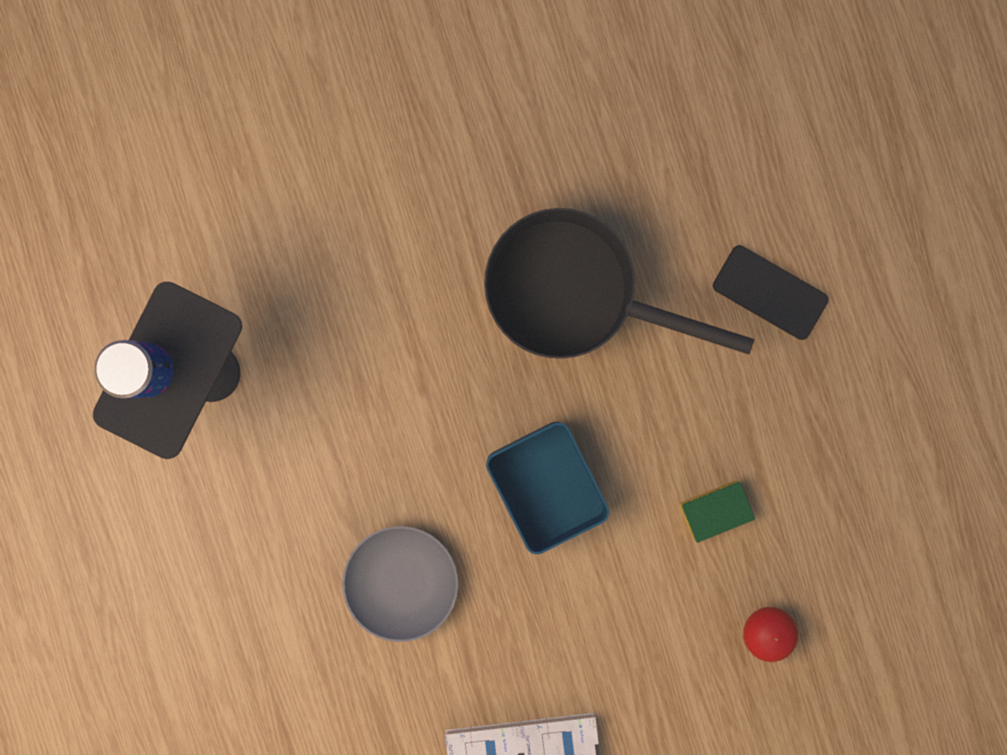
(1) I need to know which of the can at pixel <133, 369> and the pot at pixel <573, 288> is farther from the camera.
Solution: the pot
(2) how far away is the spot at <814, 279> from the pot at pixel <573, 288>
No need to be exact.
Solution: roughly 0.3 meters
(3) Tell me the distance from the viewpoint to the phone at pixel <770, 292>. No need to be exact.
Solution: roughly 2.2 meters
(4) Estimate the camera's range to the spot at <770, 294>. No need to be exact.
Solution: roughly 2.2 meters
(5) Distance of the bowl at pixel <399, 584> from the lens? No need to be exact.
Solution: roughly 2.2 meters
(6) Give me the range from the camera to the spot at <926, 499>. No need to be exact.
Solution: roughly 2.2 meters
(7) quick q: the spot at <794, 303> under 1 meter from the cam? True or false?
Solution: false
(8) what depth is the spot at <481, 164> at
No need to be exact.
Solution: roughly 2.2 meters
